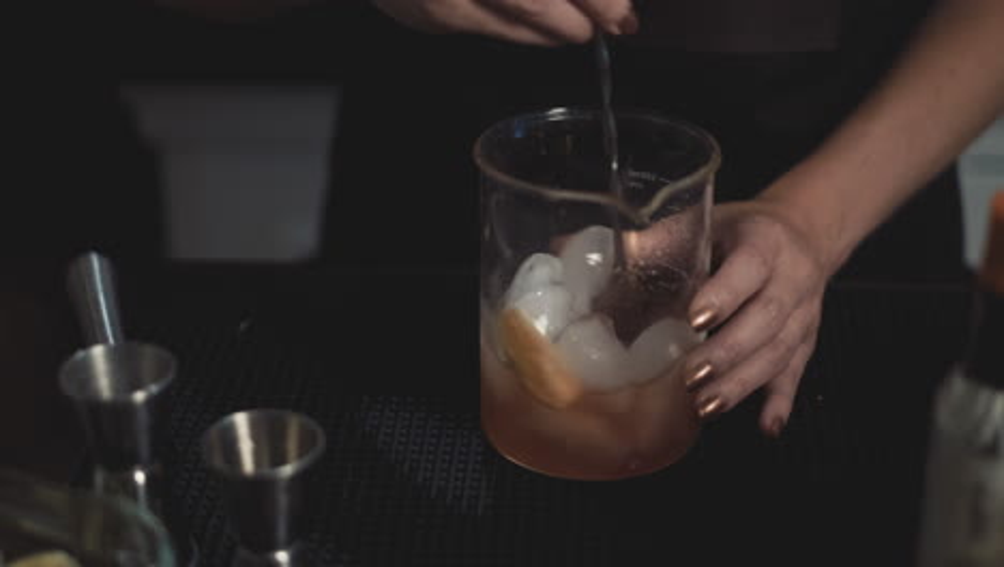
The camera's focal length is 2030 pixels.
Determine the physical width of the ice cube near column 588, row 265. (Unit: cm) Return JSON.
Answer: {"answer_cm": 2.0}
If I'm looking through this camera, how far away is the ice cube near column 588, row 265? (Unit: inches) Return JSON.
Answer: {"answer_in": 30.1}
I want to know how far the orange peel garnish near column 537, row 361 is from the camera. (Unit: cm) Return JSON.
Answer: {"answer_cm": 74.5}
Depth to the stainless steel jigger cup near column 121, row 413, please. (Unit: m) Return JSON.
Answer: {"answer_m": 0.685}
